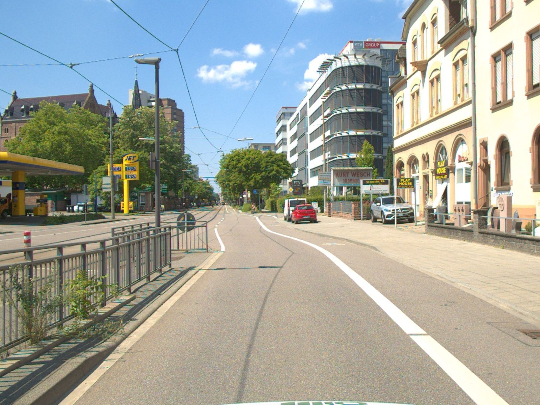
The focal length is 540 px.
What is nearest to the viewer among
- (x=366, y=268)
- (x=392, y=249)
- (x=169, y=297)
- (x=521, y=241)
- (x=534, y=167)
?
(x=169, y=297)

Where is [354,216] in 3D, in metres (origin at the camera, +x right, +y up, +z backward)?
(6.31, -1.01, -40.61)

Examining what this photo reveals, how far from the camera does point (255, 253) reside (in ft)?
54.3

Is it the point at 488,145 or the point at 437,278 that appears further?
the point at 488,145

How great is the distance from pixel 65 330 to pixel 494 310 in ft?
18.8

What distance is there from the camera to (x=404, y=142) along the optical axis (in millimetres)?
37210

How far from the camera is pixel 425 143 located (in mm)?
32511

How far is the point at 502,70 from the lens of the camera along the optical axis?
72.2 ft

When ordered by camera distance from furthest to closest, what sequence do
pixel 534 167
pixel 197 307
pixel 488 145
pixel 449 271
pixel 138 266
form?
1. pixel 488 145
2. pixel 534 167
3. pixel 449 271
4. pixel 138 266
5. pixel 197 307

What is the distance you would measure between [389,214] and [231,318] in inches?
1019

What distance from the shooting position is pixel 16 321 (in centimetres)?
518

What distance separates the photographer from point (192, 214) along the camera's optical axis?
693 inches

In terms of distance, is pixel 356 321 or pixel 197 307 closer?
pixel 356 321

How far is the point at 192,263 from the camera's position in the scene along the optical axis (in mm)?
13922

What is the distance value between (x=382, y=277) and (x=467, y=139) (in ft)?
55.8

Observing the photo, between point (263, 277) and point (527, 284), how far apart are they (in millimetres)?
4971

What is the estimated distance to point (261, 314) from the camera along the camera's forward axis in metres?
7.53

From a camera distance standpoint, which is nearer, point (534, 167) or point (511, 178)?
point (534, 167)

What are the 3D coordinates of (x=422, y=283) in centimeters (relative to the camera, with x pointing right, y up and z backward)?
(290, -146, -1024)

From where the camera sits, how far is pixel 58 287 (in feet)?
17.4

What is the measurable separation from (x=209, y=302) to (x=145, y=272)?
2423 mm

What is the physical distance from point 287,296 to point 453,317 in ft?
8.82

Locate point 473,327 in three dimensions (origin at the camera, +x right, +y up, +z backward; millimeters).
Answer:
(2519, -1473, -6649)
